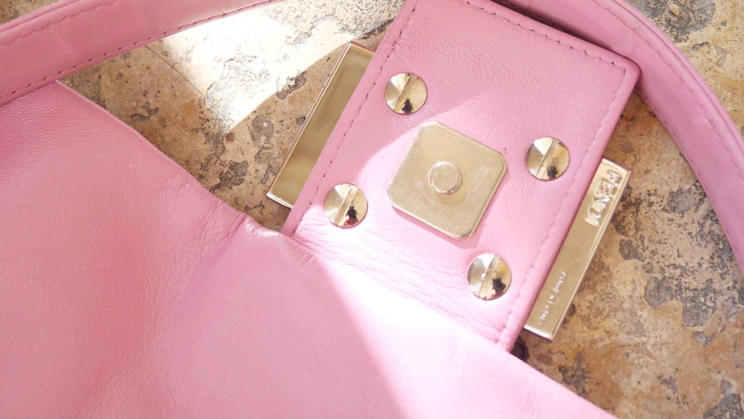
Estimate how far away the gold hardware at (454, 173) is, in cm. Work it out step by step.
Endpoints: (469, 137), (425, 223)
Physical span ≈ 2.1 cm
Span in the image = sqrt((469 - 425)^2 + (223 - 137)^2) = 97 px
Focal length ≈ 950 px
Depth = focal length * physical span / span in the image = 950 * 2.1 / 97 = 20.6 cm
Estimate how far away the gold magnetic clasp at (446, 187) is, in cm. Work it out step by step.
Endpoints: (469, 137), (424, 223)
Physical span ≈ 2.1 cm
Span in the image = sqrt((469 - 424)^2 + (223 - 137)^2) = 97 px
Depth = focal length * physical span / span in the image = 950 * 2.1 / 97 = 20.6 cm
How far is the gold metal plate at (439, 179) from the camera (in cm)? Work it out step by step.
Endpoints: (468, 136), (424, 223)
Physical span ≈ 2.1 cm
Span in the image = sqrt((468 - 424)^2 + (223 - 136)^2) = 97 px
Depth = focal length * physical span / span in the image = 950 * 2.1 / 97 = 20.6 cm
